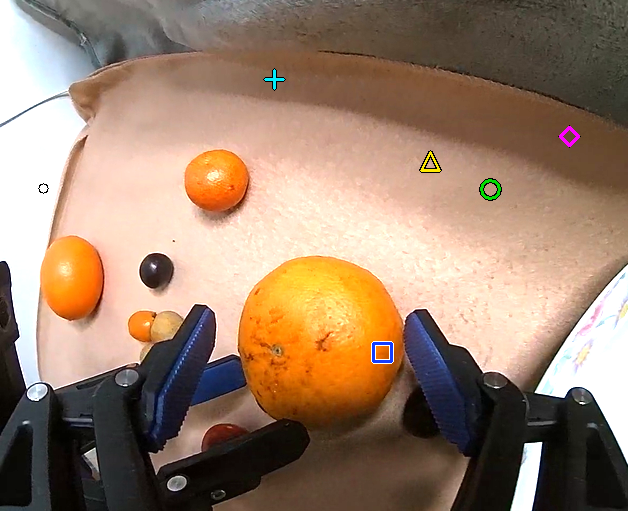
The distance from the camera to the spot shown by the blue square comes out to 0.114 metres.
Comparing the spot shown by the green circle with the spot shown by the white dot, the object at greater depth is the spot shown by the white dot.
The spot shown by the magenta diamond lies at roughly 0.112 metres from the camera.
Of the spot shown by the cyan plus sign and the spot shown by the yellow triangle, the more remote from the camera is the spot shown by the cyan plus sign.
